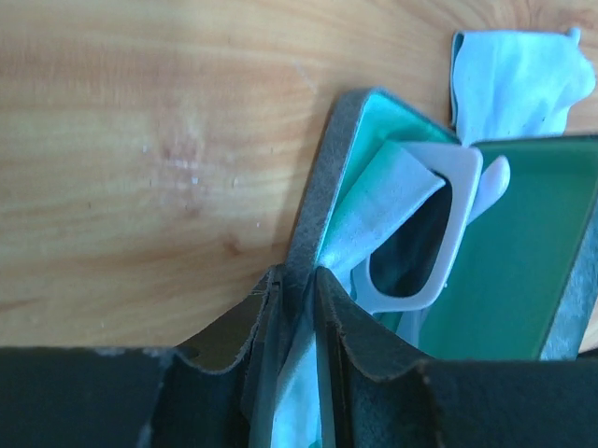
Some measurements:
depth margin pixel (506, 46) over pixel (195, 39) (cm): 8.3
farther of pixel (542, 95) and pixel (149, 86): pixel (542, 95)
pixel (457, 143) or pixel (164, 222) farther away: pixel (457, 143)
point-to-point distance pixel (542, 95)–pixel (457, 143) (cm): 6.5
